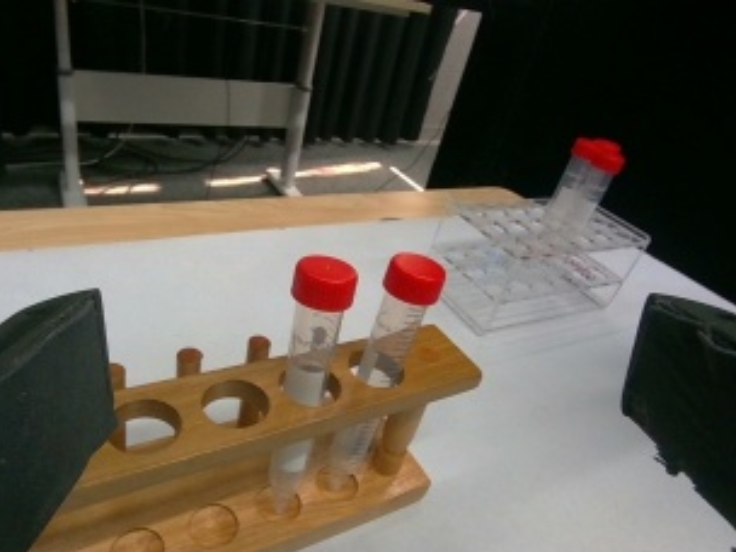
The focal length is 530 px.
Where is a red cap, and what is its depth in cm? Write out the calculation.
Position in the image: (325, 274)
Edges: (294, 277), (355, 290)
Size in the image = √((355 - 294)² + (290 - 277)²) = 62 px
Actual size ≈ 2.0 cm
Distance = focal length · actual size / size in the image = 530 · 2.0 / 62 = 17.1 cm
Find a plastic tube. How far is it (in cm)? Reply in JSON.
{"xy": [415, 274], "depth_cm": 18.2}
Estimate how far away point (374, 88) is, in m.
2.487
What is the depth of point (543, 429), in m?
0.322
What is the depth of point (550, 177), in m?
1.392
